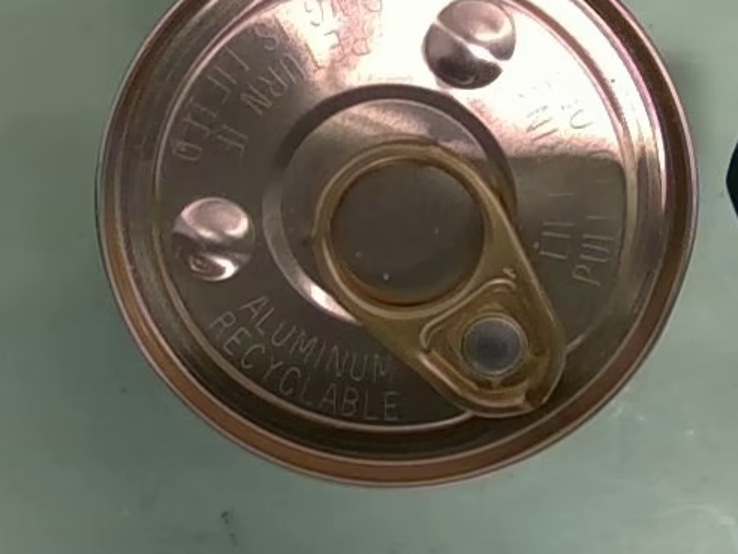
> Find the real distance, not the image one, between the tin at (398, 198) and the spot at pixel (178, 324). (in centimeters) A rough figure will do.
3 centimeters.
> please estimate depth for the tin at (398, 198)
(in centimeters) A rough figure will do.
12 centimeters.
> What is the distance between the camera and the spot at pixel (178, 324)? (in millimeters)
120 millimeters.
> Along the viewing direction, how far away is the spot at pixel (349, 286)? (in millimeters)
118 millimeters.
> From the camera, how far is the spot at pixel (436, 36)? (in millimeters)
112 millimeters.
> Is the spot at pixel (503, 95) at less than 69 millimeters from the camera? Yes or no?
No.
